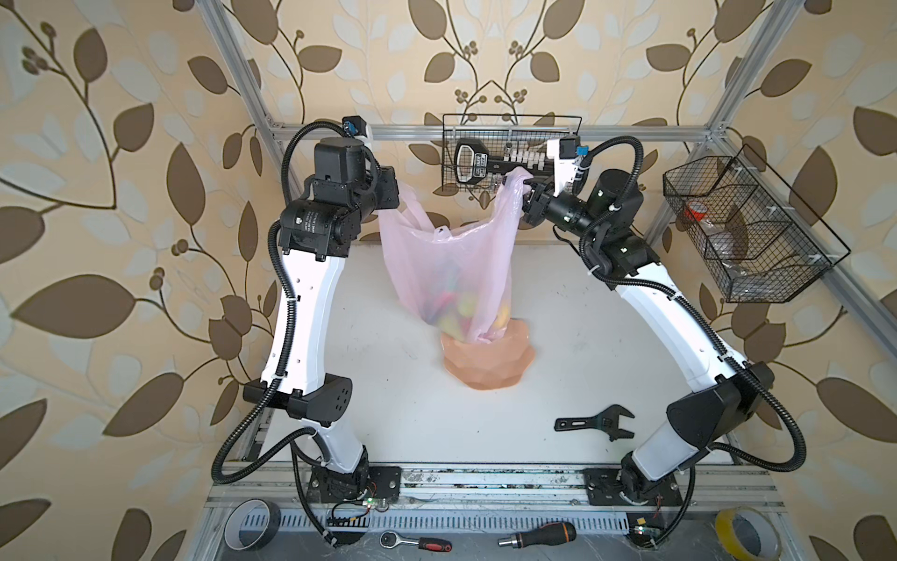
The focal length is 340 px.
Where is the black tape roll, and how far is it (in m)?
(249, 524), 0.717 m
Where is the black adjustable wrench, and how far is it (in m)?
(608, 419), 0.834 m
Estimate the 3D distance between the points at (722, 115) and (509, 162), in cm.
56.6
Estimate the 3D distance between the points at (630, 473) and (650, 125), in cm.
84.9
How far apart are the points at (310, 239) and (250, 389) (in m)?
0.20
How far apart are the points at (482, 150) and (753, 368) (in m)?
0.66
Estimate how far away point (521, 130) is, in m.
0.91
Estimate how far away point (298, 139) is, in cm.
53.9
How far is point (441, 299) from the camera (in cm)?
82.8
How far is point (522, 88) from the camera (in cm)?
86.1
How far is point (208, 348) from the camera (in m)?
0.75
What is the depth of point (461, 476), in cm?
77.3
